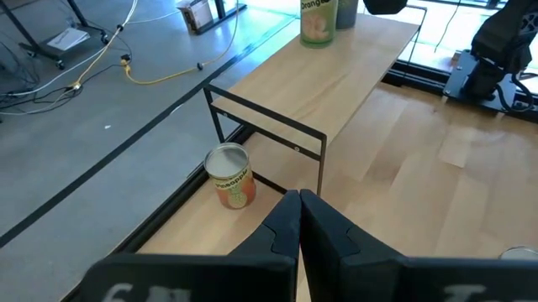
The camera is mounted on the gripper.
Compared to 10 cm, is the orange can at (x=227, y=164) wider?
No.
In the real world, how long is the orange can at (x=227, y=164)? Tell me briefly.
11.3 cm or so.
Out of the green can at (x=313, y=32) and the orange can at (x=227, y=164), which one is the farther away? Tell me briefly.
Farther: the green can
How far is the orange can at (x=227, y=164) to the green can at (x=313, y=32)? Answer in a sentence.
It's about 28.9 cm.
